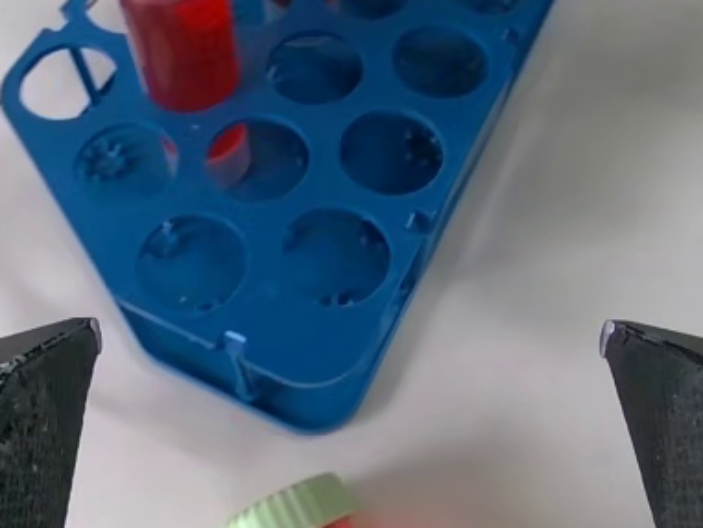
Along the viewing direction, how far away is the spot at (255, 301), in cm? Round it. Depth: 17 cm.
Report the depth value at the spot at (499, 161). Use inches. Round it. I'd estimate 10 in.
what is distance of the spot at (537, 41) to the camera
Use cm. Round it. It's roughly 27 cm from the lens.
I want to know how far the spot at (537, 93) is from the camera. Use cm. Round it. Roughly 26 cm from the viewpoint.
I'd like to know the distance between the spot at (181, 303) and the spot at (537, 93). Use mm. approx 154 mm
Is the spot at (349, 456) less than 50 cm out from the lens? yes
